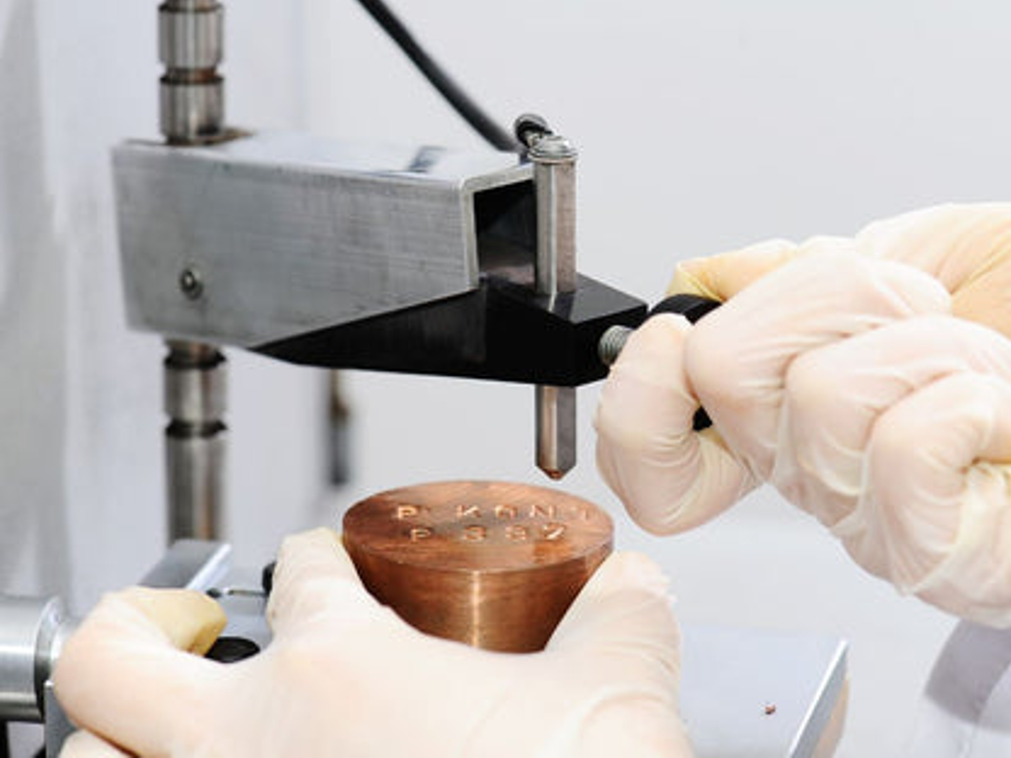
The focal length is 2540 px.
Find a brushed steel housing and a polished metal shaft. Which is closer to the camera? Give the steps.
Brushed steel housing: pixel (295, 232), depth ≈ 69.1 cm
Polished metal shaft: pixel (552, 285), depth ≈ 62.5 cm
Comparison: 62.5 < 69.1
Answer: polished metal shaft
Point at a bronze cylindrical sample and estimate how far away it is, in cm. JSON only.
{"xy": [477, 557], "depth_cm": 58.8}
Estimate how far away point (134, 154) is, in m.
0.73
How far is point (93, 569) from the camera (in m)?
0.82
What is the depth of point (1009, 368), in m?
0.58
